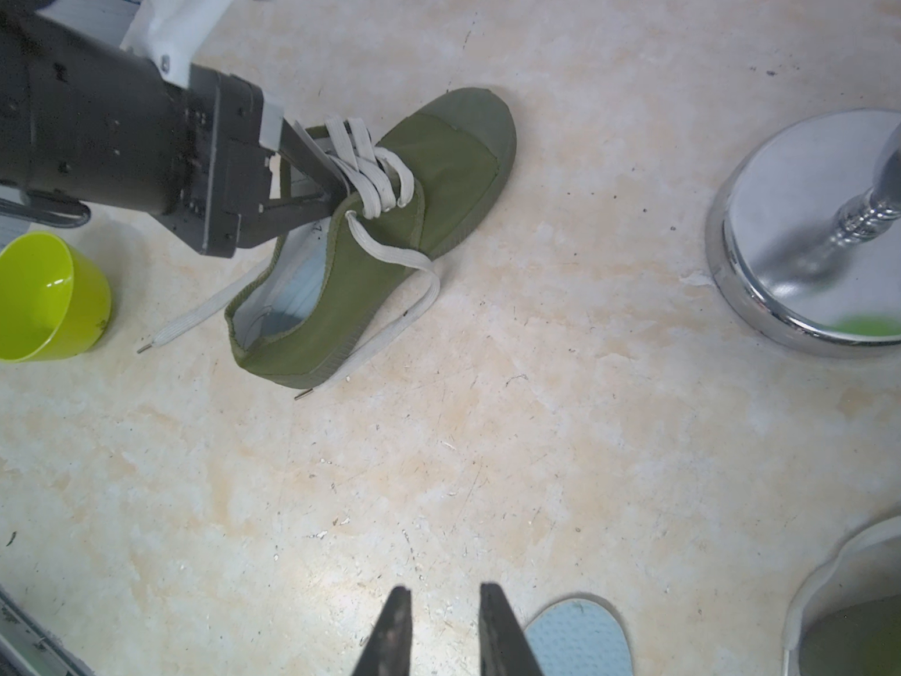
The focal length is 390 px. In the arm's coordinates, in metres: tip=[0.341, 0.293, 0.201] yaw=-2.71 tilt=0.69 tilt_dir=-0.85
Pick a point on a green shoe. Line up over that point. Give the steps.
Green shoe: at (438, 176)
Spot straight below the gripper: (511, 497)
Offset right in the picture ≈ -0.041 m
Offset up in the picture ≈ 0.204 m
Picture right, in the arm's axes = (cos(yaw), sin(yaw)) = (cos(-2.71), sin(-2.71)) = (-0.908, -0.418)
Picture up, in the arm's axes = (-sin(yaw), cos(yaw)) = (0.418, -0.908)
Move = offset right × picture right + offset up × picture up = -0.041 × (-0.908, -0.418) + 0.204 × (0.418, -0.908) = (0.122, -0.168) m
Goal = tip + move = (0.341, 0.293) + (0.122, -0.168) = (0.463, 0.125) m
Length of the move = √(0.122² + (-0.168)²) = 0.208 m
Lined up before the move (within 0.02 m)? 0.208 ≥ 0.02, so no
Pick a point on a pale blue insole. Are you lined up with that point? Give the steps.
Pale blue insole: at (293, 289)
Spot straight below the gripper: (511, 497)
Offset right in the picture ≈ -0.146 m
Offset up in the picture ≈ 0.133 m
Picture right, in the arm's axes = (cos(yaw), sin(yaw)) = (cos(-2.71), sin(-2.71)) = (-0.908, -0.418)
Picture up, in the arm's axes = (-sin(yaw), cos(yaw)) = (0.418, -0.908)
Move = offset right × picture right + offset up × picture up = -0.146 × (-0.908, -0.418) + 0.133 × (0.418, -0.908) = (0.188, -0.060) m
Goal = tip + move = (0.341, 0.293) + (0.188, -0.060) = (0.529, 0.233) m
Length of the move = √(0.188² + (-0.060)²) = 0.197 m
Lined up (within 0.02 m)? 0.197 ≥ 0.02, so no
